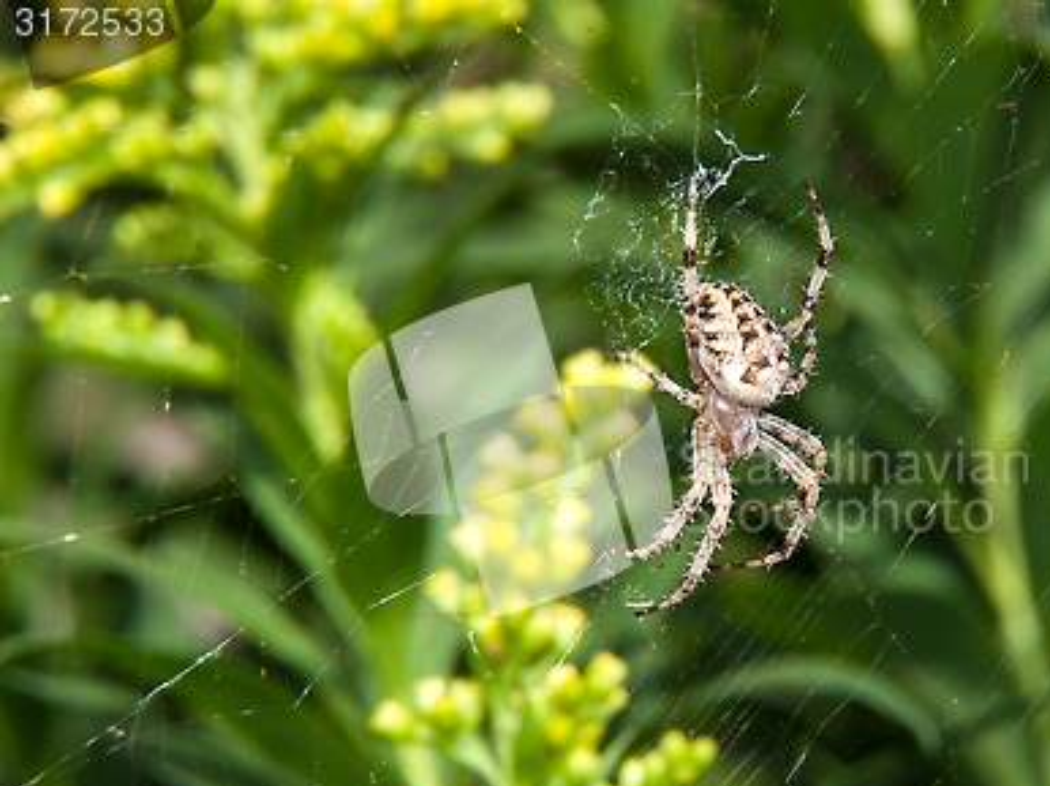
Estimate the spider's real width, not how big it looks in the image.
Roughly 1.7 centimeters.
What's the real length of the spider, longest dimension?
Roughly 3.5 centimeters.
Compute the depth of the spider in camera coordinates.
Roughly 22.7 centimeters.
